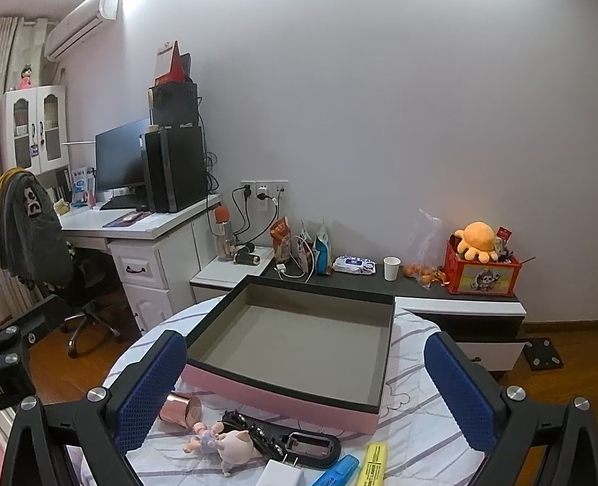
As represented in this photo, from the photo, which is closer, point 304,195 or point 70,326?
point 304,195

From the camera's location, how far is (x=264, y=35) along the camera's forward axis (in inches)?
42.95

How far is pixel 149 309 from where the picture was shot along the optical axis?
1.14m

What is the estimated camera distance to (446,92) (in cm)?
99.5

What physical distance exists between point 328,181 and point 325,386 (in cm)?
104.8

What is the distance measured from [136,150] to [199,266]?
728 mm

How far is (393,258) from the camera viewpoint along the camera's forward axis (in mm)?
1219

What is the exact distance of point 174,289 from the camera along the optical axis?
1.11 meters

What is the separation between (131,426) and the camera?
0.202 feet

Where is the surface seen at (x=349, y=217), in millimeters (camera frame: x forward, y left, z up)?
(1312, -234, 121)

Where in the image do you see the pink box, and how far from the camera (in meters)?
[289, 352], 0.421 meters

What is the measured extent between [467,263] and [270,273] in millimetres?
868

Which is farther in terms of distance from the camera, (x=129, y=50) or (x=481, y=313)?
(x=129, y=50)

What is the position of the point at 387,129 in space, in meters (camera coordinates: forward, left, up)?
(1.127, -0.382, 0.499)

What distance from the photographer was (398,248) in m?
1.30

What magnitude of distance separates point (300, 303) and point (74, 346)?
1.60 m

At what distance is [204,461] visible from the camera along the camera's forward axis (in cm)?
24.2

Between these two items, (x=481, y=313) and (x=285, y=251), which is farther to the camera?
(x=285, y=251)
